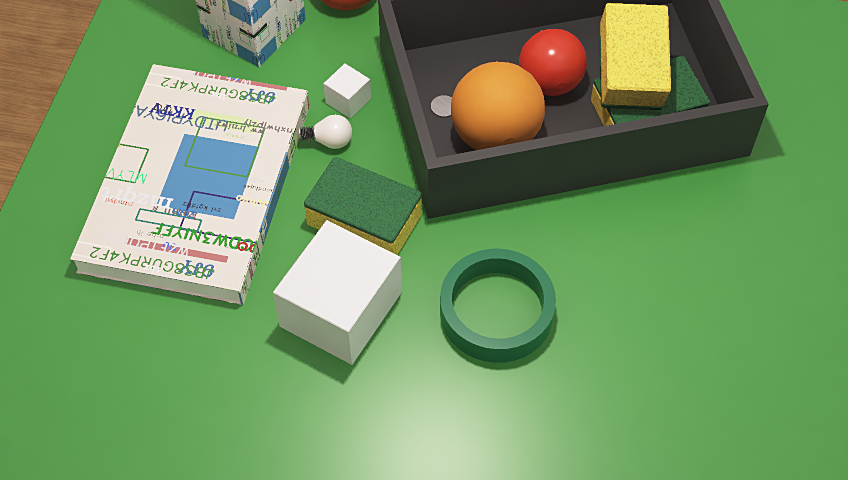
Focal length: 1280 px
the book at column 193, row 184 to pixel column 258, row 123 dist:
8.5 cm
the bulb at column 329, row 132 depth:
113.9 cm
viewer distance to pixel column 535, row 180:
111.0 cm
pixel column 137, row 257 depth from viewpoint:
107.4 cm
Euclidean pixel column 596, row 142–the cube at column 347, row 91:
23.5 cm
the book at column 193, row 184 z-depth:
111.3 cm
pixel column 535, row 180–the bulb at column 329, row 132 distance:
18.9 cm
